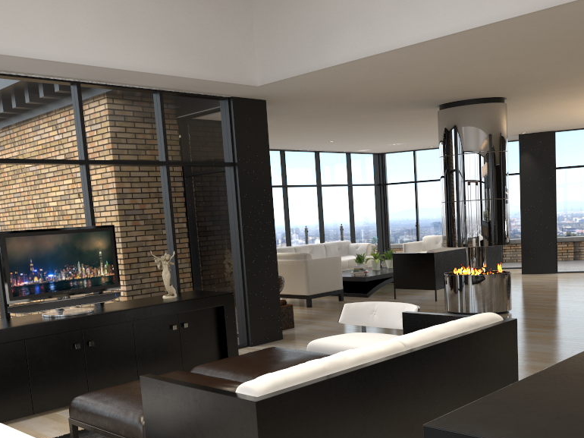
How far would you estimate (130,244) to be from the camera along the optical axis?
661 cm

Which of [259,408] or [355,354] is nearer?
[259,408]

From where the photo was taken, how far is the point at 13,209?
5862mm

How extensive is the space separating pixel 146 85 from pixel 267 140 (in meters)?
1.63

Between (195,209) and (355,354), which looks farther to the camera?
(195,209)

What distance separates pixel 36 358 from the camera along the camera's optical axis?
5.18 m

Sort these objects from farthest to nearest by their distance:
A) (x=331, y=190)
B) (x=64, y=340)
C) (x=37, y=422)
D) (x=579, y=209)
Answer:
(x=331, y=190) → (x=579, y=209) → (x=64, y=340) → (x=37, y=422)

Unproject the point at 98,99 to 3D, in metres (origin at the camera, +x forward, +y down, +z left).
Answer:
(6.48, -1.09, 1.78)

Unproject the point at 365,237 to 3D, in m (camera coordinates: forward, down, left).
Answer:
(15.19, 0.43, -1.66)

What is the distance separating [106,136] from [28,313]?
70.7 inches

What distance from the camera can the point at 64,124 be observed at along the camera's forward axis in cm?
623

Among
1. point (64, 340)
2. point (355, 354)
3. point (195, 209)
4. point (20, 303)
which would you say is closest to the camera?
point (355, 354)

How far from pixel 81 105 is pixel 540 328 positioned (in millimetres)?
5299

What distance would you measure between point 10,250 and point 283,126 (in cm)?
540

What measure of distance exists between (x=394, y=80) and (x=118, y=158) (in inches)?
113

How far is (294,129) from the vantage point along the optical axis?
1048 centimetres

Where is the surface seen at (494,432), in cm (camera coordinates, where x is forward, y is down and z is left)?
(100, 33, -32)

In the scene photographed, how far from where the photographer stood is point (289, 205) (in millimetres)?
13599

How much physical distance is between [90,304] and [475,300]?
4825 mm

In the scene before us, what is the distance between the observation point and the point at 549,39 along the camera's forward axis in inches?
223

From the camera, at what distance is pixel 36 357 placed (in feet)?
17.0

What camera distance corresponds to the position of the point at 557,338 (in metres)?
6.75

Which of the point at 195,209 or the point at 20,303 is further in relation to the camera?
the point at 195,209
